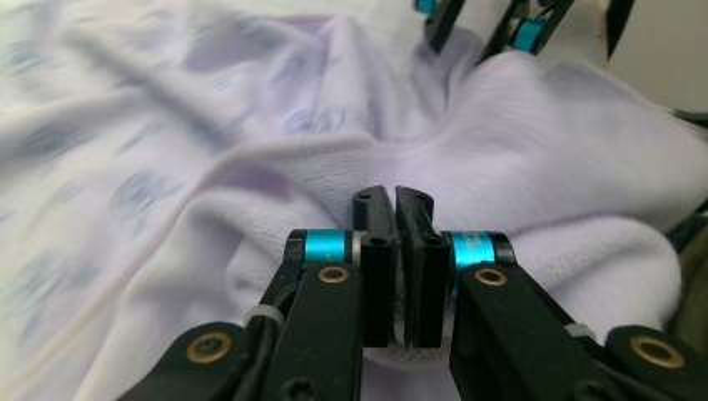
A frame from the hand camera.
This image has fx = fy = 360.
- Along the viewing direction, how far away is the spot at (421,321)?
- Around 0.080 meters.
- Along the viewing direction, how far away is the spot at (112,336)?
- Around 0.135 meters.
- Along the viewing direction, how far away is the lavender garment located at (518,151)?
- Around 0.130 meters.
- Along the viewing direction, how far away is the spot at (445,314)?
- Around 0.081 meters.
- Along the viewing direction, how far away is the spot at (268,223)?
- Around 0.111 meters.
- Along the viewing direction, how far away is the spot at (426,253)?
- Around 0.077 meters.
